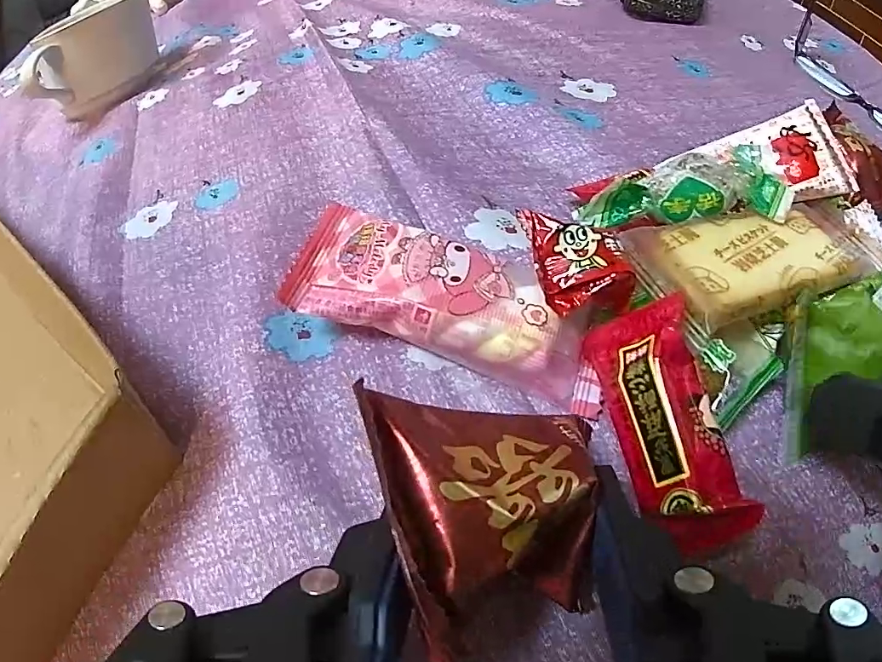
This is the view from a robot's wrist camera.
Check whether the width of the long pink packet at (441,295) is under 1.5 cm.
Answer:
No.
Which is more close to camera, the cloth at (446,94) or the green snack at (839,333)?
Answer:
green snack
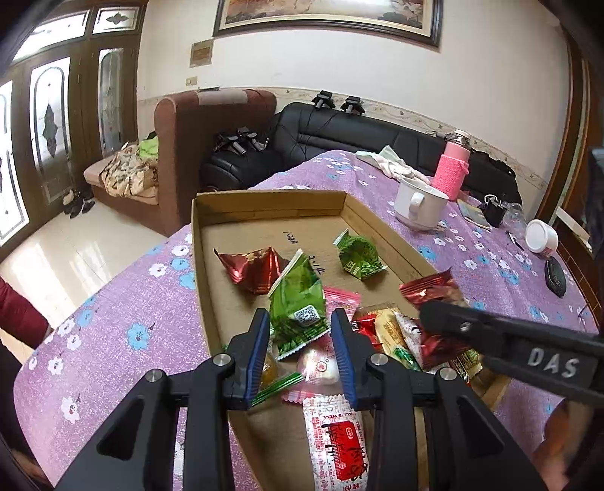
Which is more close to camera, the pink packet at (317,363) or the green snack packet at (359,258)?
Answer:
pink packet
